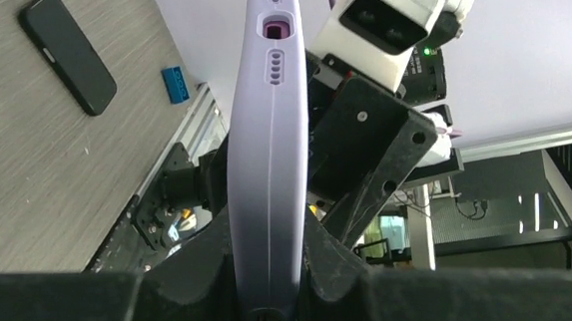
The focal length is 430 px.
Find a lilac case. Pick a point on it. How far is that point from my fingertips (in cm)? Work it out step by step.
Where the fingertips would meet: pixel (263, 197), depth ≈ 14.9 cm
Lilac case: pixel (268, 134), depth ≈ 7.4 cm
Ahead = object depth - fingertip depth = 7.4 - 14.9 = -7.5 cm
Right of the fingertips ≈ 0.2 cm
Down from the fingertips ≈ -2.0 cm
Distance = sqrt(ahead^2 + right^2 + down^2) = sqrt((-7.5)^2 + 0.2^2 + (-2.0)^2) = 7.8 cm
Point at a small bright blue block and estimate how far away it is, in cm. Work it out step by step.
Position in the image: (174, 79)
Opposite edges: (170, 68), (181, 102)
Apparent size = sqrt((181 - 170)^2 + (102 - 68)^2) = 36 px
True size ≈ 6.3 cm
Depth = focal length * true size / apparent size = 430 * 6.3 / 36 = 75.2 cm
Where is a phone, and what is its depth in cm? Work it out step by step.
Position in the image: (47, 21)
Opposite edges: (33, 2), (107, 105)
Apparent size = sqrt((107 - 33)^2 + (105 - 2)^2) = 127 px
True size ≈ 15.0 cm
Depth = focal length * true size / apparent size = 430 * 15.0 / 127 = 50.8 cm
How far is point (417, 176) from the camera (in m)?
0.572
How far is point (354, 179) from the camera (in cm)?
26.9
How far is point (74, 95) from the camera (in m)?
0.539
